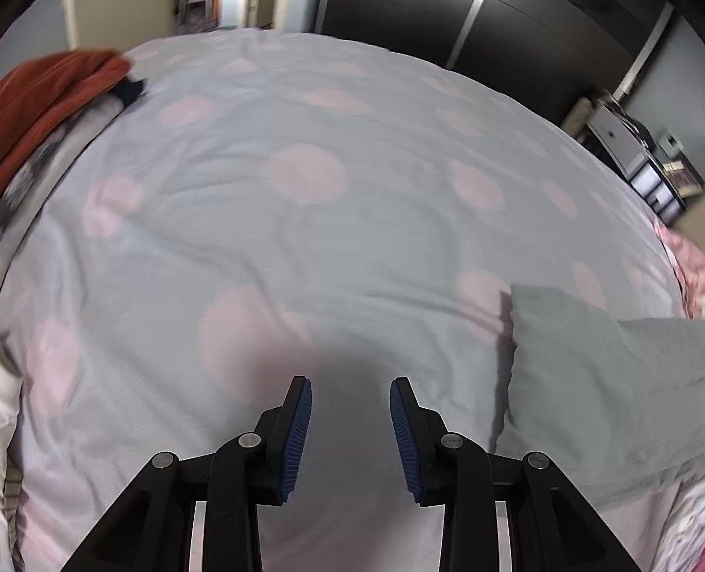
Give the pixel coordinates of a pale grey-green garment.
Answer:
[613,381]

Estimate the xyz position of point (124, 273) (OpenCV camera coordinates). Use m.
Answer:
(-0.155, -0.012, 0.158)

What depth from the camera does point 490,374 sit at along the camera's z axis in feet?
0.597

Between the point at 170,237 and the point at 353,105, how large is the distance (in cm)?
25.7

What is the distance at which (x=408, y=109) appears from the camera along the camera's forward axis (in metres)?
0.334

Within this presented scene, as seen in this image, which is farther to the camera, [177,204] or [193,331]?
[177,204]

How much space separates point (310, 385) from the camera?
0.116 m

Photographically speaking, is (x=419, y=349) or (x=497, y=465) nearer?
(x=497, y=465)

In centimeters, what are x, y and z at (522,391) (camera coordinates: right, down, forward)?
(12.0, 7.1, 17.3)

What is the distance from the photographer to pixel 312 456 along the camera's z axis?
0.136m

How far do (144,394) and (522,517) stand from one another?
0.595 ft

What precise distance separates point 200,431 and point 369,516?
104 mm

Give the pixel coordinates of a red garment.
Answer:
(28, 113)

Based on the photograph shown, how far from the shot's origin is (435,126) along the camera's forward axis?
0.327 metres

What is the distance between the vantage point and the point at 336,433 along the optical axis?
145 millimetres

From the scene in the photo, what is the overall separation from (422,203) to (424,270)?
0.230 ft

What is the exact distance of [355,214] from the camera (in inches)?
8.59

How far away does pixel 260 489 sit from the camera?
0.061 metres

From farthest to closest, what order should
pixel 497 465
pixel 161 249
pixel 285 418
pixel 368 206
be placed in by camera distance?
1. pixel 368 206
2. pixel 161 249
3. pixel 285 418
4. pixel 497 465
